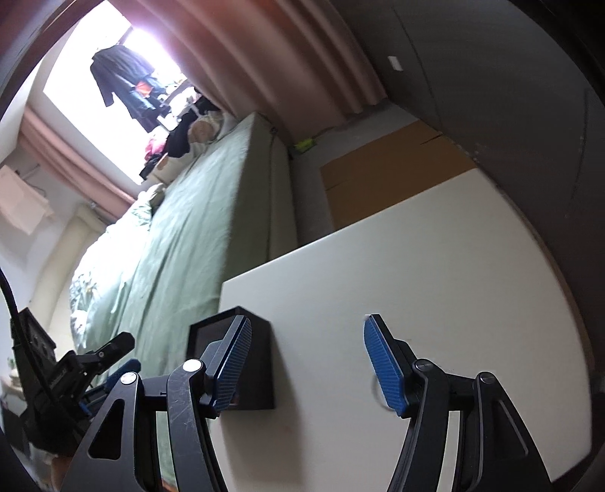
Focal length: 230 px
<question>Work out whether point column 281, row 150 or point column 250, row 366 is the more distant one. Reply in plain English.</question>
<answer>For point column 281, row 150 versus point column 250, row 366, the deeper object is point column 281, row 150.</answer>
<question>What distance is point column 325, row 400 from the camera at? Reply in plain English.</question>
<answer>The distance between the lens and point column 325, row 400 is 7.8 inches.</answer>
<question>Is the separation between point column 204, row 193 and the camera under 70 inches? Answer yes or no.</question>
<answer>Yes</answer>
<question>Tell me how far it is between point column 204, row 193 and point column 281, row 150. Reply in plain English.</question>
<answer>The direct distance between point column 204, row 193 and point column 281, row 150 works out to 25.9 inches.</answer>
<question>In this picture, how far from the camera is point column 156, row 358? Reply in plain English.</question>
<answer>Point column 156, row 358 sits 15.7 inches from the camera.</answer>
